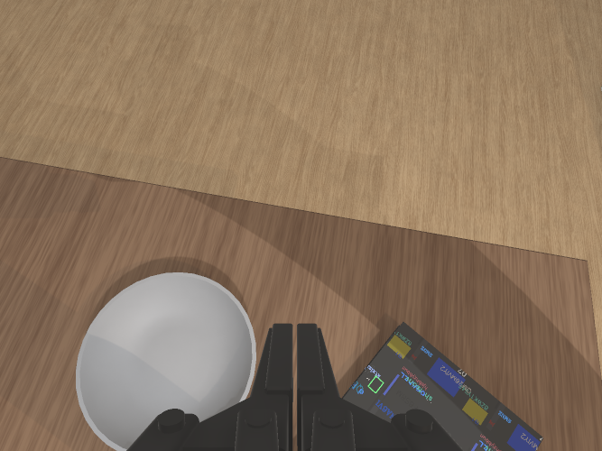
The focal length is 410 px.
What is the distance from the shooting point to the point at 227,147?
57.40 inches

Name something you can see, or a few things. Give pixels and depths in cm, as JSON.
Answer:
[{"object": "bowl", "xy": [163, 355], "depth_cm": 32.2}]

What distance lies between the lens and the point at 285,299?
1.140ft

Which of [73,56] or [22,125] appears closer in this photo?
[22,125]

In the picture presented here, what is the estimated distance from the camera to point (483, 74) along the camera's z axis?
1.63 m

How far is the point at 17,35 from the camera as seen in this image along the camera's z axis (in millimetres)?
1668

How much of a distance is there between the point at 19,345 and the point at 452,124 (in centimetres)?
151.2

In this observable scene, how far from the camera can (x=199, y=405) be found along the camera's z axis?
0.31 metres

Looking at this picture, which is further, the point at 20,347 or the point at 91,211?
the point at 91,211

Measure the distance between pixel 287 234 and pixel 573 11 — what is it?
2.09 m

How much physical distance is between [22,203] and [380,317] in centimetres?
34.4

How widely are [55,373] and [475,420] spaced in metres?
0.32

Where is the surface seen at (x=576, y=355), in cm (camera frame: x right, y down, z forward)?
(22.1, 10.5, 33.4)

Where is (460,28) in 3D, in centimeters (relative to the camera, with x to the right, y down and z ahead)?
(67.6, -83.6, 174.2)

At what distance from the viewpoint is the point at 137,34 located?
1.69m

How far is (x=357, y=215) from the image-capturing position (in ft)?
4.45

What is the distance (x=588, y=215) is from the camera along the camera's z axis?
1379 millimetres

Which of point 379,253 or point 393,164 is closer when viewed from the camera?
point 379,253
